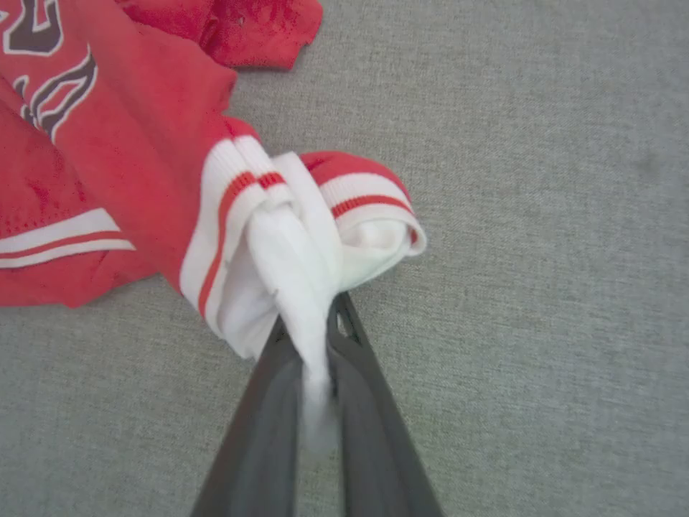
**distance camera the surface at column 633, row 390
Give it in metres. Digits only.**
0.133

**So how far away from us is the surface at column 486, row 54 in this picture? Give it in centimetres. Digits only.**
16.4

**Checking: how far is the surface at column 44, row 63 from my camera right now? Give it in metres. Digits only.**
0.128

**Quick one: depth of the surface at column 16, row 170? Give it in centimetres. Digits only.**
14.3

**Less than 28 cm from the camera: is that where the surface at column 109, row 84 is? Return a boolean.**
true

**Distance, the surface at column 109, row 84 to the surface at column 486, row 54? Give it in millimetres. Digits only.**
156

